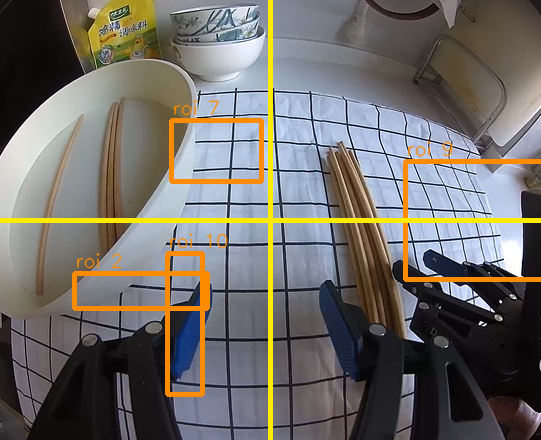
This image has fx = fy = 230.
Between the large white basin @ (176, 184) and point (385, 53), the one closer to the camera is the large white basin @ (176, 184).
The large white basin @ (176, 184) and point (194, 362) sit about 13.2 cm from each other.
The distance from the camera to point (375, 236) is 19.6 cm.
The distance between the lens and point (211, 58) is 23.2 cm.
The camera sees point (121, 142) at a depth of 19.8 cm.
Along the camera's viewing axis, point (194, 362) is 14.5 cm out.
